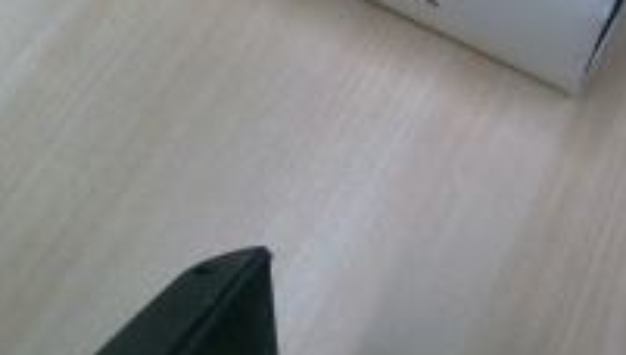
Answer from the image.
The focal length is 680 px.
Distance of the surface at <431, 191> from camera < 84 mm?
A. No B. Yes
A.
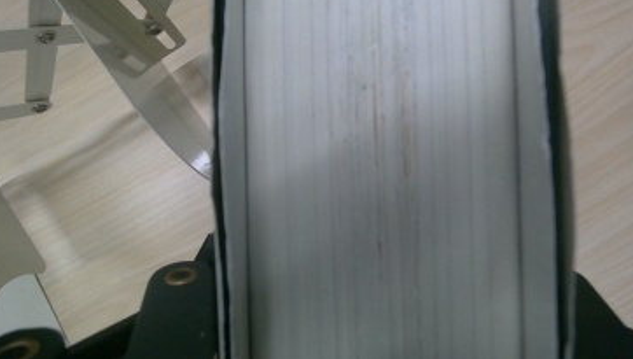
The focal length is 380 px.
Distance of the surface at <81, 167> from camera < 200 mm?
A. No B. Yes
A.
